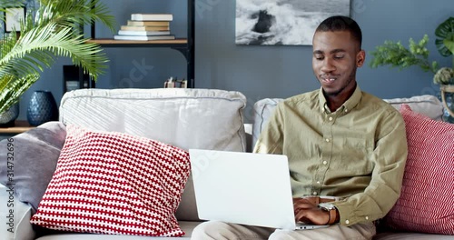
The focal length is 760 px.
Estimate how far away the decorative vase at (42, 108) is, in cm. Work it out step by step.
Opposite edges: (37, 90), (37, 126)
True size ~ 18.6 cm
Apparent size = 126 - 90 = 36 px
Distance = focal length * true size / apparent size = 760 * 18.6 / 36 = 392.7 cm
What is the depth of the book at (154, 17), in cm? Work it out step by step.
Opposite edges: (130, 17), (173, 17)
True size ~ 22.4 cm
Apparent size = 173 - 130 = 43 px
Distance = focal length * true size / apparent size = 760 * 22.4 / 43 = 395.9 cm
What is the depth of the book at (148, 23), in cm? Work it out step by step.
Opposite edges: (126, 23), (169, 24)
True size ~ 22.6 cm
Apparent size = sqrt((169 - 126)**2 + (24 - 23)**2) = 43 px
Distance = focal length * true size / apparent size = 760 * 22.6 / 43 = 399.4 cm
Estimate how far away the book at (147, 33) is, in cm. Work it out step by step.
Opposite edges: (117, 32), (170, 33)
True size ~ 27.7 cm
Apparent size = sqrt((170 - 117)**2 + (33 - 32)**2) = 53 px
Distance = focal length * true size / apparent size = 760 * 27.7 / 53 = 397.2 cm
